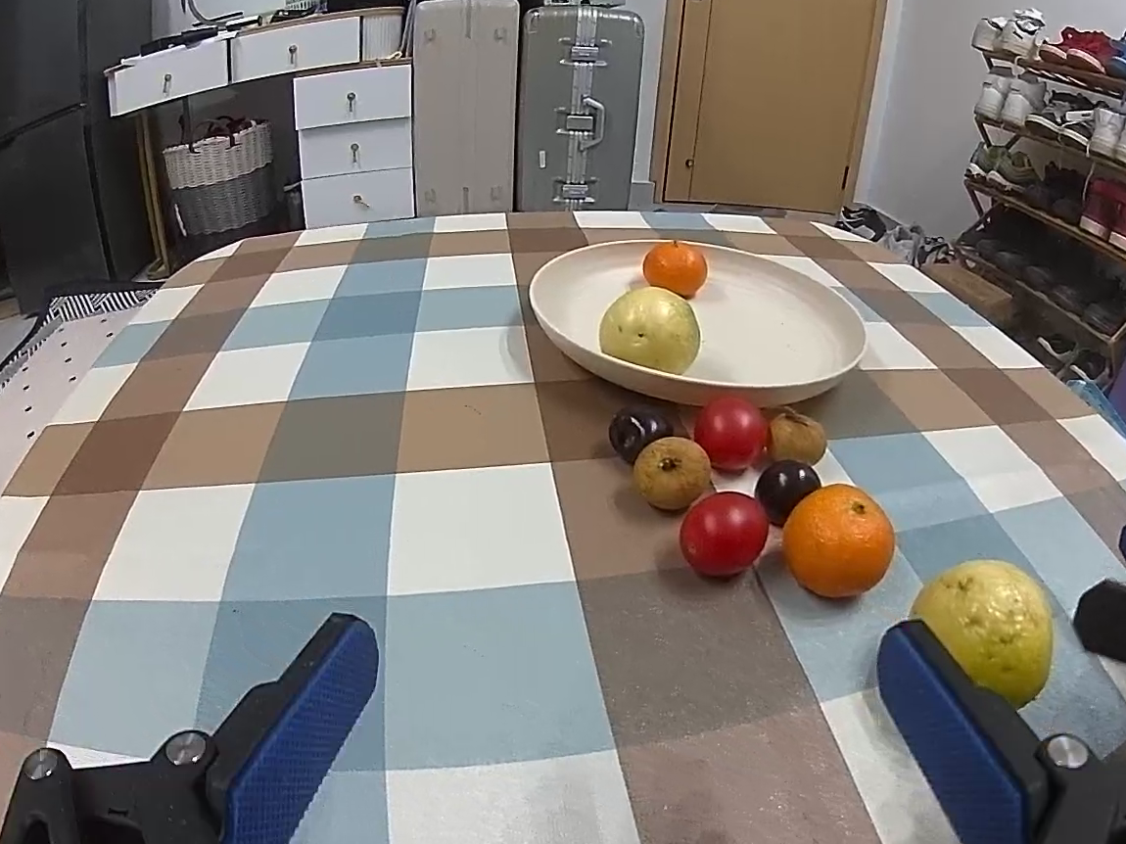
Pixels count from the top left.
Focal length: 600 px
Horizontally in the camera view, the space between the yellow-green fruit near (988, 612) and the brown fruit near (673, 475) lies on which side of the brown fruit near (673, 475), left or right? Right.
Which way does the yellow-green fruit near (988, 612) travel if it's shoved inward, toward the photo's middle, right or left? Left.
Suppose we store range-from-camera for the brown fruit near (673, 475) and the yellow-green fruit near (988, 612). Which gets the maximum of the two ranges, the brown fruit near (673, 475) or the yellow-green fruit near (988, 612)? The brown fruit.
If this photo were converted to a disparity image with closer points shown lighter, which would be lighter, the brown fruit near (673, 475) or the yellow-green fruit near (988, 612)? The yellow-green fruit.
